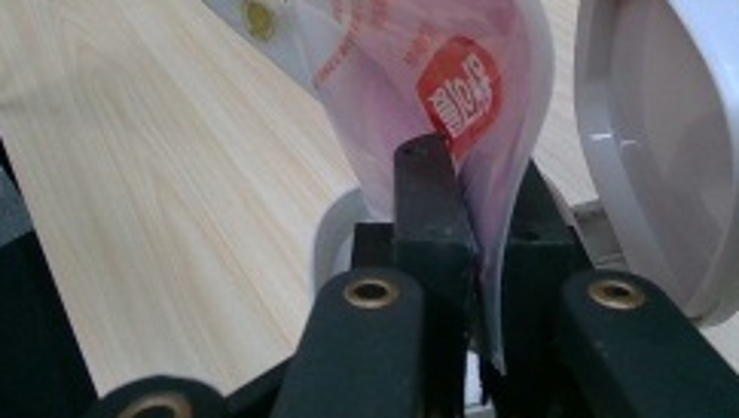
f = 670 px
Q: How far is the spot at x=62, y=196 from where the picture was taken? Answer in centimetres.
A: 37.8 centimetres
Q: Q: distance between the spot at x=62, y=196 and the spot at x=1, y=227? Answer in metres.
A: 0.988 metres
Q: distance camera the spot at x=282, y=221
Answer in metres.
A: 0.334 metres
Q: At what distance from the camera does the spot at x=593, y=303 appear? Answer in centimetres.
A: 7.0 centimetres
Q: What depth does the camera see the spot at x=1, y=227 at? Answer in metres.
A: 1.234 metres
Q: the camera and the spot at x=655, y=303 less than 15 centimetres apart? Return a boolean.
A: true
